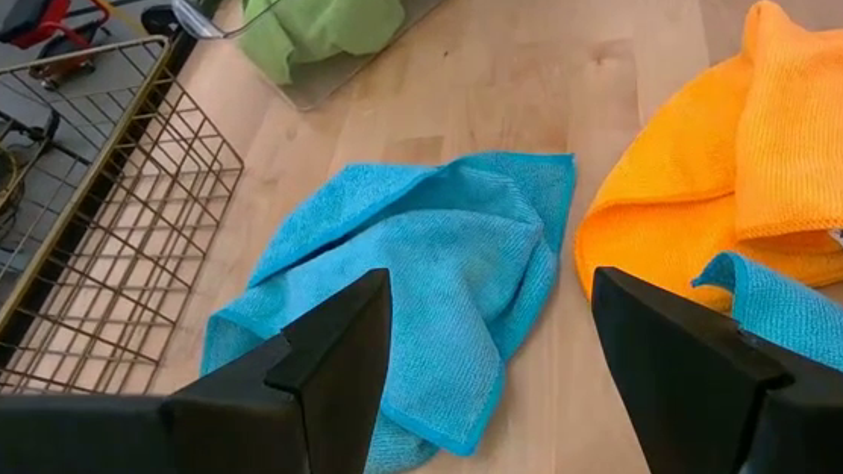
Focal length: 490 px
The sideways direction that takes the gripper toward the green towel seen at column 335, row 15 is left.
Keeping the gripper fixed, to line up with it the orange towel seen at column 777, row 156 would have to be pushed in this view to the left.
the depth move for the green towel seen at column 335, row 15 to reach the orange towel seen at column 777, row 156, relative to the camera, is closer
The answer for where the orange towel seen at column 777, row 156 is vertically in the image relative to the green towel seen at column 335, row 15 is down.
